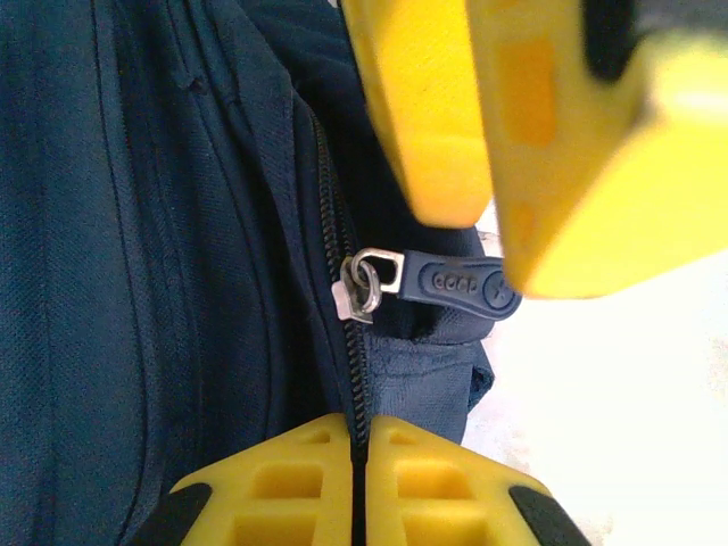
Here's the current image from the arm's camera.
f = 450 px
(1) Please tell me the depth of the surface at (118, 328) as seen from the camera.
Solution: 4.5 in
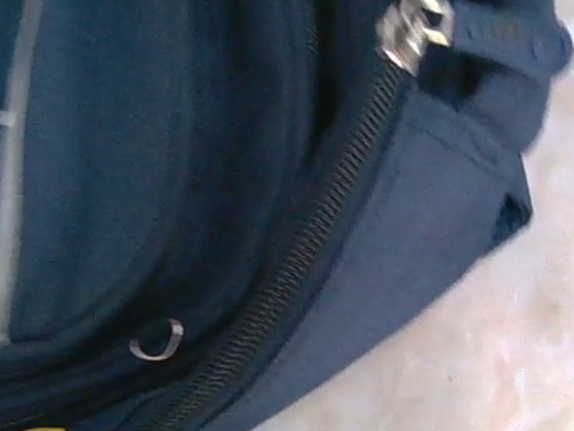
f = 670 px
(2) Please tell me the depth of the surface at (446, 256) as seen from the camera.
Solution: 6.1 in
